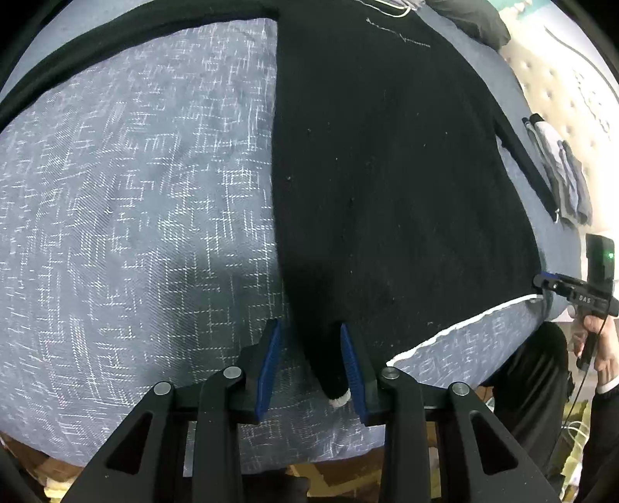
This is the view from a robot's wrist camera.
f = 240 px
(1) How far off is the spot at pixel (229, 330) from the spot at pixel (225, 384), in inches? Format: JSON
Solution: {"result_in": 1.9}
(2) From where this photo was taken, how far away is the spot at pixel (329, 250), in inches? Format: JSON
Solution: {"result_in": 5.6}
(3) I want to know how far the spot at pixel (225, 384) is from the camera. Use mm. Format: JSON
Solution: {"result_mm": 72}
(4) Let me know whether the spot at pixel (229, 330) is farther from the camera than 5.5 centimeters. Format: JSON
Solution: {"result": true}
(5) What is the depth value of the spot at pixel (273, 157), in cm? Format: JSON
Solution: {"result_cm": 14.5}
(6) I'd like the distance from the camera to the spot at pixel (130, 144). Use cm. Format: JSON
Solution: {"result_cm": 10.6}
